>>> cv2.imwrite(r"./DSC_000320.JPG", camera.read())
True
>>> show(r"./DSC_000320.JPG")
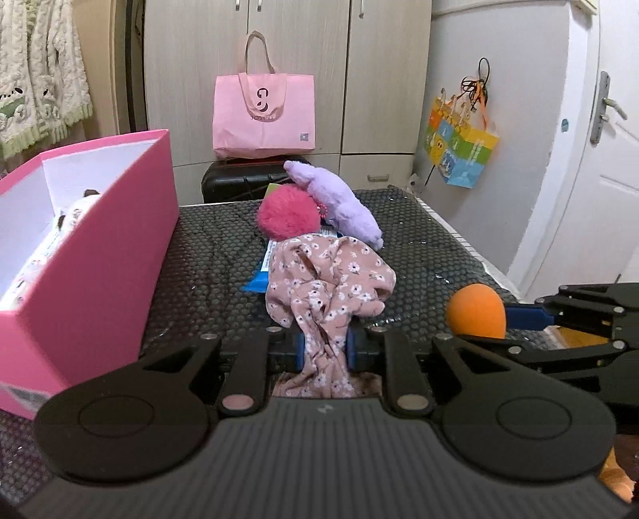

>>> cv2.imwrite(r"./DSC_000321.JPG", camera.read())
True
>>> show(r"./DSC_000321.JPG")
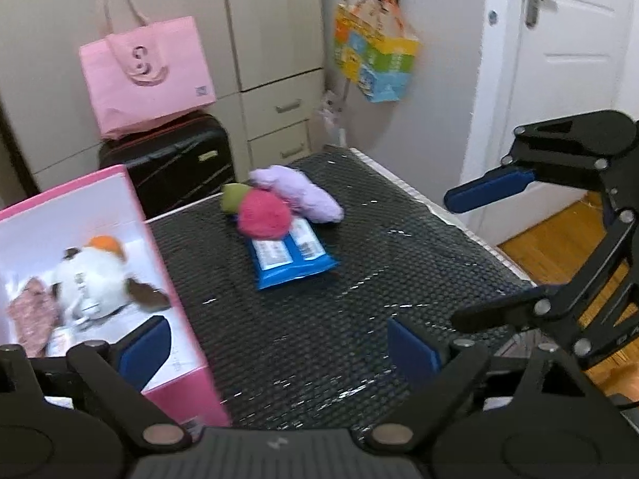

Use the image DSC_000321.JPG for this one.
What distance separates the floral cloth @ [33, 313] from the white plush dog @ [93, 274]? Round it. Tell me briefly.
Around 7 centimetres.
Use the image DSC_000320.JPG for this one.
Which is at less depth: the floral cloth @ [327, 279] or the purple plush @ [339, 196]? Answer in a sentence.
It's the floral cloth.
